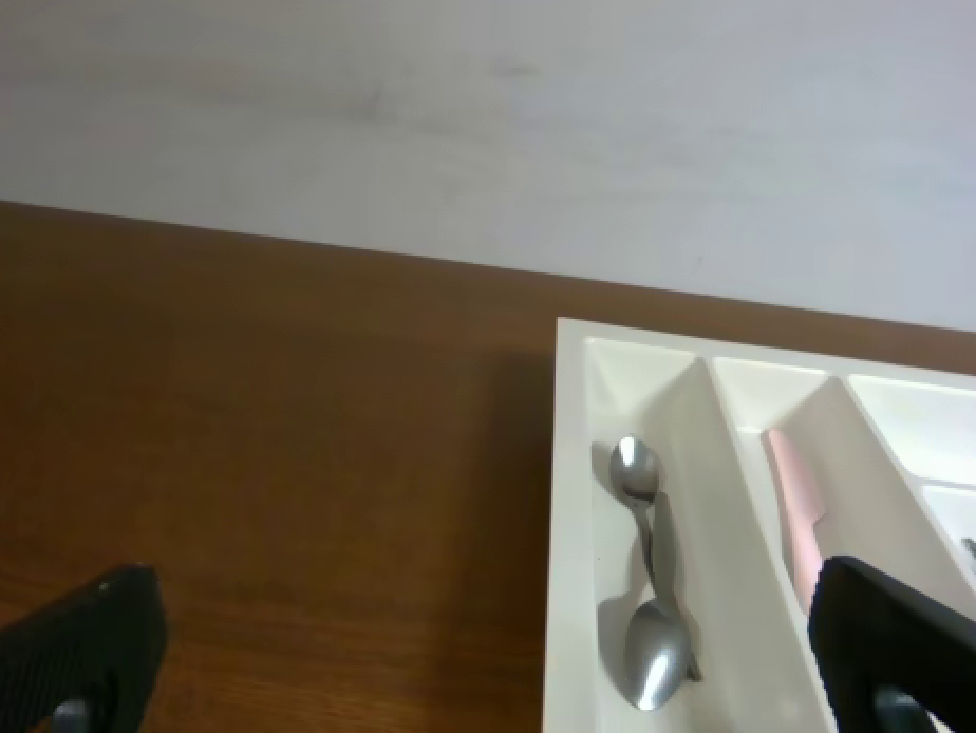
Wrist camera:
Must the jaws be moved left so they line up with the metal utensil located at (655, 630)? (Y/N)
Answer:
N
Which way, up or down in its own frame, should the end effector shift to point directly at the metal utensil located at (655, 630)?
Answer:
down
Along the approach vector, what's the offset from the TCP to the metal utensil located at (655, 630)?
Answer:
128 millimeters
